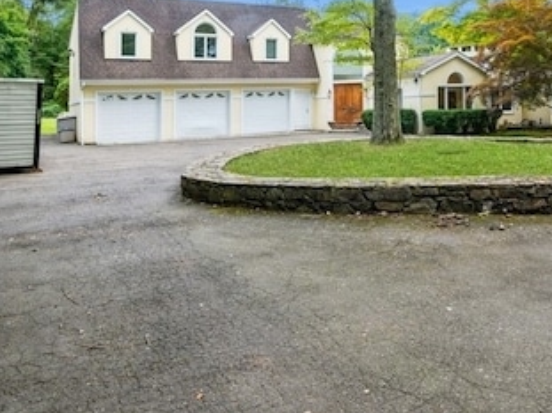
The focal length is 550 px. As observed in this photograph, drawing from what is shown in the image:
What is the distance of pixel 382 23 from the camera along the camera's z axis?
34.9 feet

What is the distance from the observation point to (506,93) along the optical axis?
17186 mm

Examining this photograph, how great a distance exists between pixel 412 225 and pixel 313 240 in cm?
120

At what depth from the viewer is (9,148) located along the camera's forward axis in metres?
12.6

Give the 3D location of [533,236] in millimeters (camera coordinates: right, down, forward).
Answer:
(2686, 319, 5404)

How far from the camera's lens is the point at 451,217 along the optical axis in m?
6.27

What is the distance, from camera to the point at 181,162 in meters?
14.1

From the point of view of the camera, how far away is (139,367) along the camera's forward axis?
10.6 feet

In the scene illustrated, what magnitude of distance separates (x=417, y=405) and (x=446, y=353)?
0.59 metres

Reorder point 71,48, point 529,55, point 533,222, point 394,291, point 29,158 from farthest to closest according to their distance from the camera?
point 71,48
point 529,55
point 29,158
point 533,222
point 394,291

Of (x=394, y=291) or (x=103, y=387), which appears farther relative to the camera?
(x=394, y=291)

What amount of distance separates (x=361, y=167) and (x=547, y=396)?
587cm

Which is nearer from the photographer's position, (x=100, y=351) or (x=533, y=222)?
(x=100, y=351)

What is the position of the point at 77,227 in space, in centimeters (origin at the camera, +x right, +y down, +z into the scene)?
(-223, 23, 690)

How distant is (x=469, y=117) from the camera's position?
71.2 ft

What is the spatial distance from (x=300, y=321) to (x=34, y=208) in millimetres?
5867

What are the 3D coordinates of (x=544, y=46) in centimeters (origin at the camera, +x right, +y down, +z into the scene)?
(791, -472, 1502)

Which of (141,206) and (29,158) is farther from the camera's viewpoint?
(29,158)

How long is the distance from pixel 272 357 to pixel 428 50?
32057mm

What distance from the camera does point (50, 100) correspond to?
1631 inches

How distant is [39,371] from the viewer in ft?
10.7

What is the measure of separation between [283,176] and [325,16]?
9.56 meters

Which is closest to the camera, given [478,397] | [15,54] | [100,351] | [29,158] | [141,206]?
[478,397]
